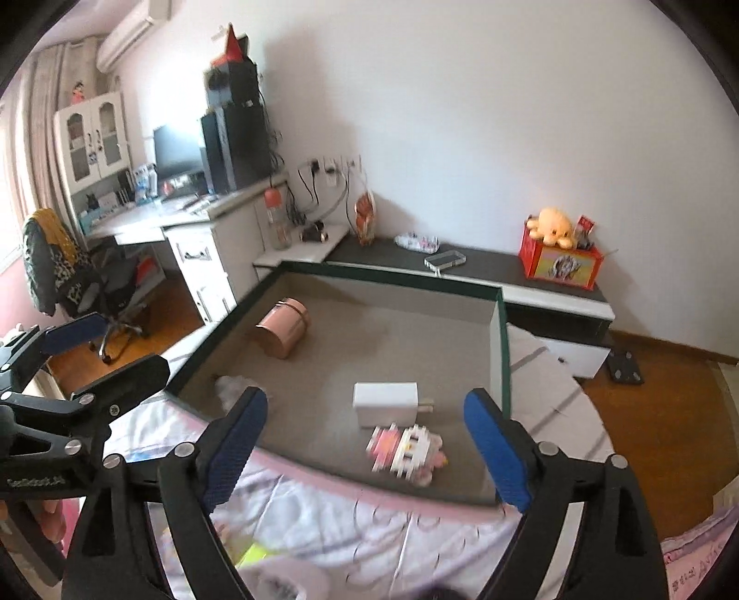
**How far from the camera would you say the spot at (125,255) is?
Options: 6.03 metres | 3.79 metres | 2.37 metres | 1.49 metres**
1.49 metres

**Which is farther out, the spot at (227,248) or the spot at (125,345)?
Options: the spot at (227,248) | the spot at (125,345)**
the spot at (125,345)

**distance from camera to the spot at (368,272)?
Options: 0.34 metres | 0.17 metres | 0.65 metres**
0.34 metres

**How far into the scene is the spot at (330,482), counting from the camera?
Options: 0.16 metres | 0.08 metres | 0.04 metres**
0.16 metres

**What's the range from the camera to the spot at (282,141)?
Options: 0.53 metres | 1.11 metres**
1.11 metres

